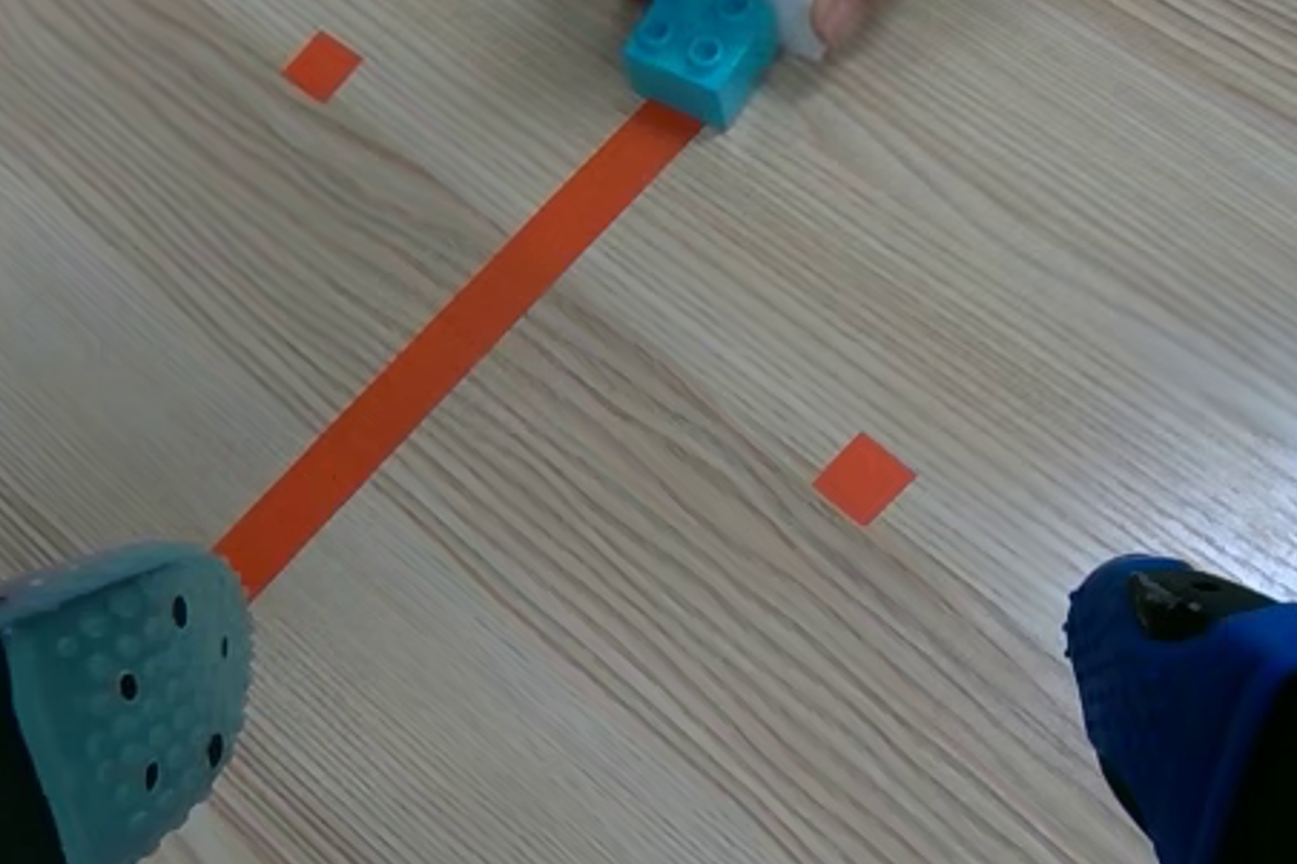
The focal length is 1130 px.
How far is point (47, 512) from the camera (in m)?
0.316
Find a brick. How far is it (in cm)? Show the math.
Location: (695, 41)
Edges: (643, 8), (759, 76)
Apparent span = sqrt((759 - 643)^2 + (76 - 8)^2) = 134 px
True span ≈ 3.8 cm
Distance from the camera = focal length * true span / apparent span = 1130 * 3.8 / 134 = 32.0 cm
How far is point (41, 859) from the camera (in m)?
0.090
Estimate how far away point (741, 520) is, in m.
0.300
